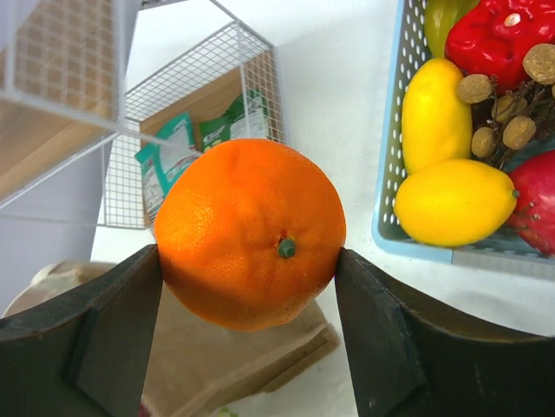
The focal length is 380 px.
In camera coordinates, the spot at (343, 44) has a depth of 45.4 centimeters.
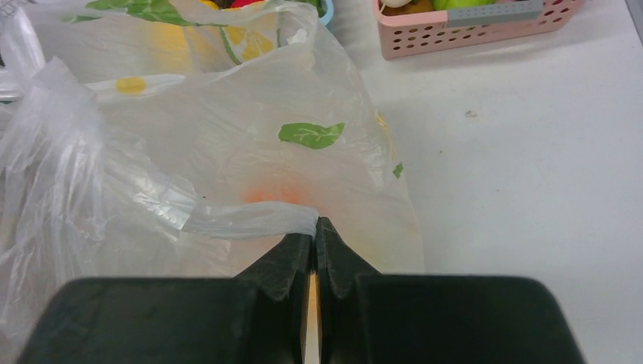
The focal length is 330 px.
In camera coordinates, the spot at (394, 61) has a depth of 38.0 centimeters.
